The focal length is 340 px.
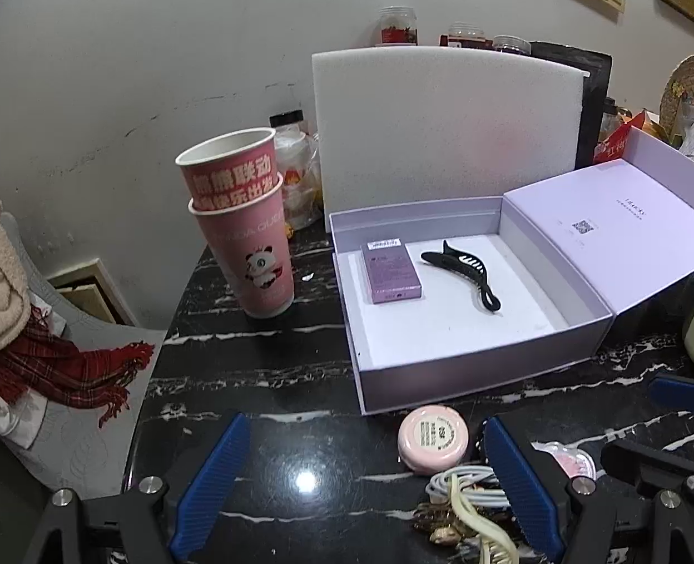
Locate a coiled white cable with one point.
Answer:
[469,488]

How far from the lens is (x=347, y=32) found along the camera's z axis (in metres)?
0.47

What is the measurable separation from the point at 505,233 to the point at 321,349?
27.2cm

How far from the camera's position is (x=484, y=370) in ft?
0.76

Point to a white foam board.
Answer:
(449, 129)

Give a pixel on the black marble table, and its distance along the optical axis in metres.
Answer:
(309, 367), 0.291 metres

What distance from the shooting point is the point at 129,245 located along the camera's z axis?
708 millimetres

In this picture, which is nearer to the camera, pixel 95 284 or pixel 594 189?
pixel 594 189

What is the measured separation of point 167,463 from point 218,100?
581 mm

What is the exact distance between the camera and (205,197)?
24.9cm

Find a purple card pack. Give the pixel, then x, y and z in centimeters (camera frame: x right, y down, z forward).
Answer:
[392,271], at (4.7, -1.1, 35.1)

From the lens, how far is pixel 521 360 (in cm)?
23.3

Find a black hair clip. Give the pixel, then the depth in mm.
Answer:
(465, 269), 347 mm

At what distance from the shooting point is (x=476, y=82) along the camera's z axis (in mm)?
334

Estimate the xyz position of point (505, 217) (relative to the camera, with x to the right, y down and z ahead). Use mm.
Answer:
(197, -85, 391)

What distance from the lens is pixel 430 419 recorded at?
0.22m

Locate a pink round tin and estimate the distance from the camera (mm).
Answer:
(434, 437), 205 mm

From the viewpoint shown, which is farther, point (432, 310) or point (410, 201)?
point (410, 201)

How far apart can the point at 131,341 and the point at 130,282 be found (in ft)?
0.52

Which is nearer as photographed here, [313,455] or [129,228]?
[313,455]

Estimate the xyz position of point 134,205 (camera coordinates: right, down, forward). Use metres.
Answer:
(-0.475, -0.184, 0.647)

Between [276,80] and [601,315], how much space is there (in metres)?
0.59

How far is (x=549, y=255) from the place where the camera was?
310mm
